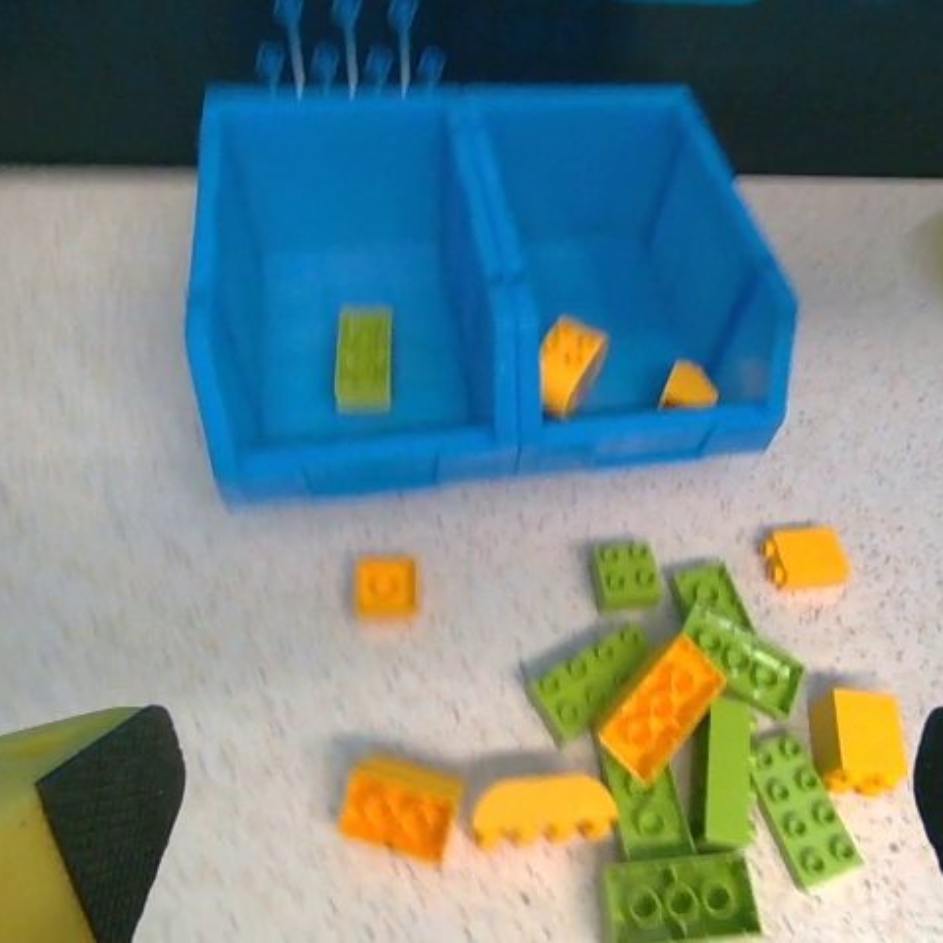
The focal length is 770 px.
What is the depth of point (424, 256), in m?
0.545
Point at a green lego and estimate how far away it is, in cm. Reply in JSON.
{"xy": [816, 843], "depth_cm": 35.0}
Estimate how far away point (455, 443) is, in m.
0.398
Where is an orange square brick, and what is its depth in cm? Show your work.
Position in the image: (386, 589)
Opposite edges: (357, 588), (418, 588)
Size in pixels = 418 - 357 = 61 px
Real size ≈ 3.1 cm
Distance from the camera = focal length · real size / size in pixels = 770 · 3.1 / 61 = 39.1 cm
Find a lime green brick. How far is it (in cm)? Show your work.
Position in the image: (365, 331)
Opposite edges: (337, 359), (390, 359)
Size in pixels = 390 - 337 = 53 px
Real size ≈ 3.2 cm
Distance from the camera = focal length · real size / size in pixels = 770 · 3.2 / 53 = 46.5 cm
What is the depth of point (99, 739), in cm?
7.8
